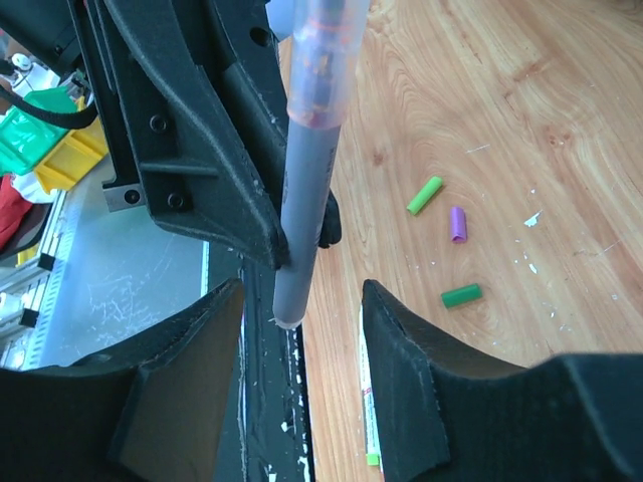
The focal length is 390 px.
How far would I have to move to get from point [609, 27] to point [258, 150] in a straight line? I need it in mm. 407 mm
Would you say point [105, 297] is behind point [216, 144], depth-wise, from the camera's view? yes
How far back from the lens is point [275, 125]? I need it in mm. 118 mm
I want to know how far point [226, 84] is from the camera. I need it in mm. 136 mm
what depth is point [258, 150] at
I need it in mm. 131 mm
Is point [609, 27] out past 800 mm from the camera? no
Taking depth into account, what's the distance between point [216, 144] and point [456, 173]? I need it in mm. 312 mm
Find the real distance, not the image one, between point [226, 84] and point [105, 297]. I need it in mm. 546 mm
